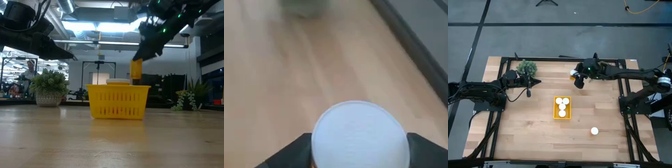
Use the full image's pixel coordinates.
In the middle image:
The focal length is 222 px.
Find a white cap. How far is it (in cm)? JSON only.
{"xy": [360, 148], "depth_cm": 9.2}
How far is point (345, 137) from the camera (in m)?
0.095
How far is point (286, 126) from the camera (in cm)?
28.5
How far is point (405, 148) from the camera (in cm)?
9.6
